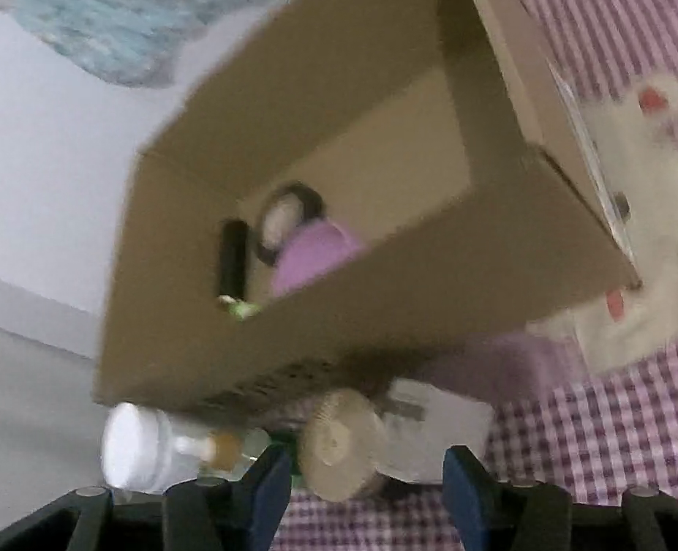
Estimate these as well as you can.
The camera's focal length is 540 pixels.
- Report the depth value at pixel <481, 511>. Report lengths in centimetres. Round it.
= 9
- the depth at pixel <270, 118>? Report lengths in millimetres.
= 392
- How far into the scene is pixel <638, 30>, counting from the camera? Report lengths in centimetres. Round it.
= 25
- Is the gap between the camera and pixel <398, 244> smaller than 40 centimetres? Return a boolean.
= true
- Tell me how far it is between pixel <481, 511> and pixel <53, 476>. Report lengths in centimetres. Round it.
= 124
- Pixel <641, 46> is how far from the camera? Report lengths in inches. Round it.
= 10
